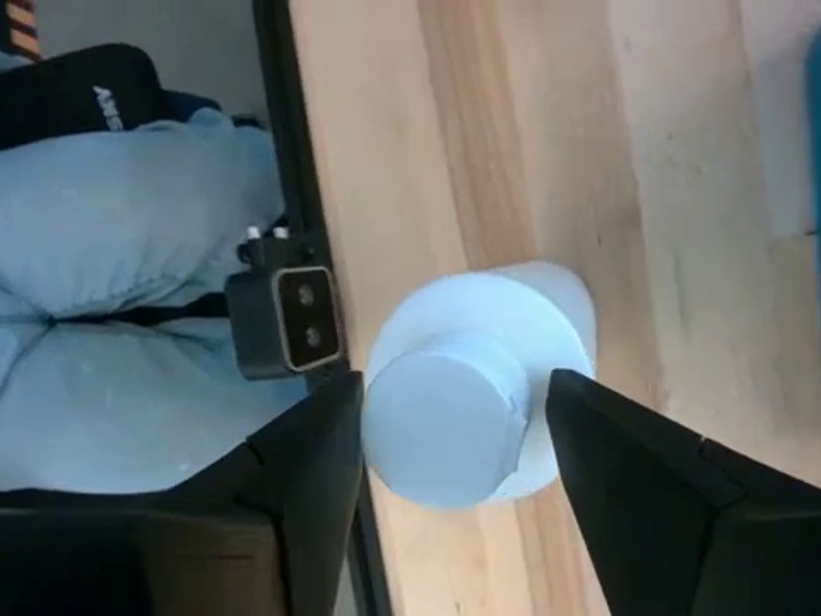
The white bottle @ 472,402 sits 1.4 centimeters from the gripper's fingertips.
